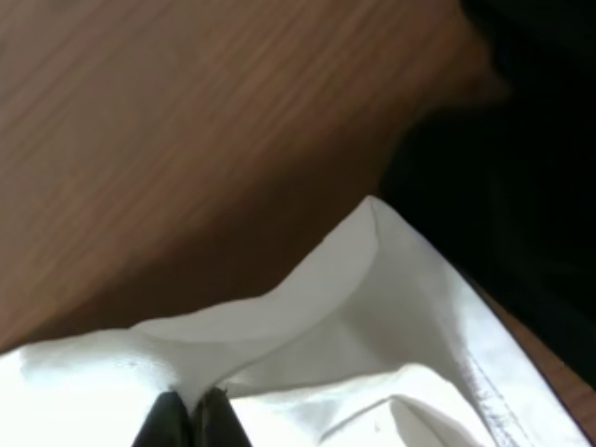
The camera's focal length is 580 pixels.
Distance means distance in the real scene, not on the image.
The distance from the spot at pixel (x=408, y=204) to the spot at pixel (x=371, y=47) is 6.5 centimeters.
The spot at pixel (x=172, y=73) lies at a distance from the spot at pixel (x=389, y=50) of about 10.6 centimeters.
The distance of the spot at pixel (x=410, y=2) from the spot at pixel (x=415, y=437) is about 14.6 centimeters.
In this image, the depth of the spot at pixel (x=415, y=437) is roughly 17.7 centimeters.
